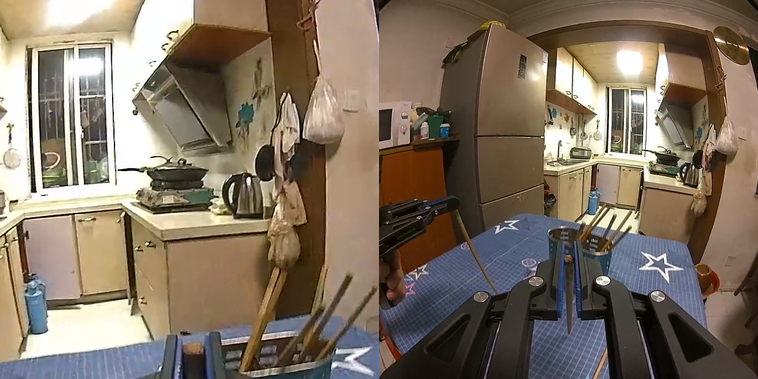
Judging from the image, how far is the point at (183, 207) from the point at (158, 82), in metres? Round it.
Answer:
distance from the point at (183, 207) to the point at (158, 82) is roughly 0.9 meters
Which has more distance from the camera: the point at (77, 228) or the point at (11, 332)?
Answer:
Given the point at (11, 332) and the point at (77, 228), the farther one from the lens is the point at (77, 228).
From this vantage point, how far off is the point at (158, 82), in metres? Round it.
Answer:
In camera coordinates, the point at (158, 82) has a depth of 2.4 meters.
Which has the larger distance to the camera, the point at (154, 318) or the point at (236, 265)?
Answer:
In this photo, of the point at (154, 318) and the point at (236, 265), the more distant one is the point at (154, 318).
